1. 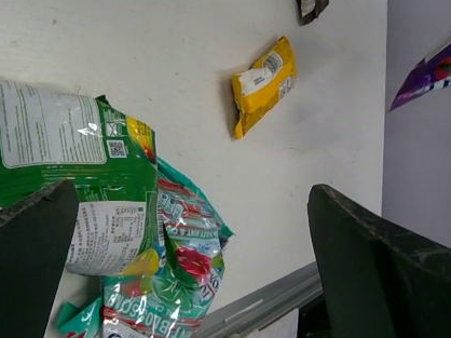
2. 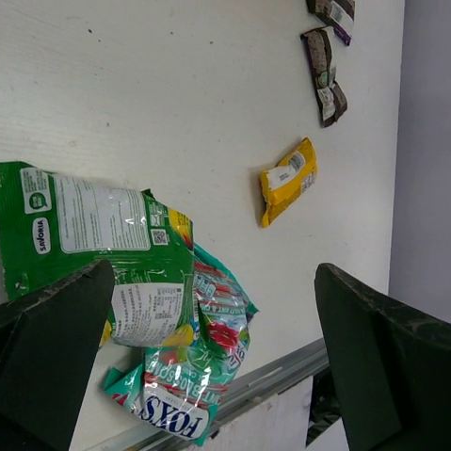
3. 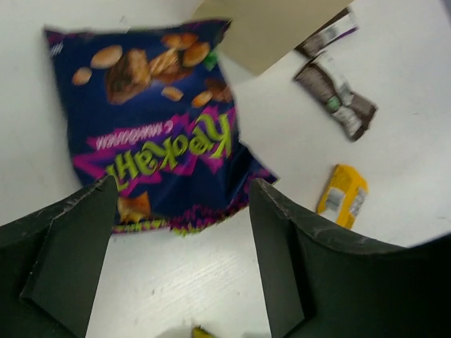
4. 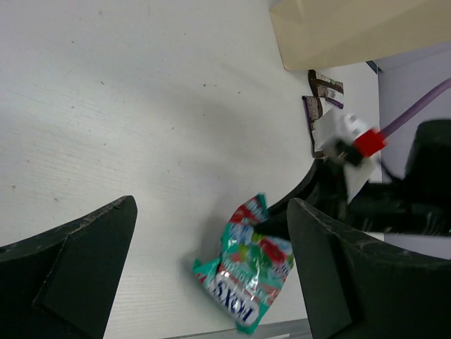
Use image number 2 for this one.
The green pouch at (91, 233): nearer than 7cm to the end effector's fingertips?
No
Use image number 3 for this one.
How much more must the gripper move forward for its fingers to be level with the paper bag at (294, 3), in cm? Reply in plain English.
Along where the gripper points, the separation between its tips and the paper bag at (294, 3) is 21.5cm.
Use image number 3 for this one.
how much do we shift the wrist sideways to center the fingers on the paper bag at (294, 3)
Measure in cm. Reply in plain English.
Relative to the jaws, the side-to-side position of the paper bag at (294, 3) is 10.1cm right.
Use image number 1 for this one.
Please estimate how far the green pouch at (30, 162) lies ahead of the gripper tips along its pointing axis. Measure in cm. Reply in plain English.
Depth-wise, along the approach, the green pouch at (30, 162) lies in front of the fingers by 5.0cm.
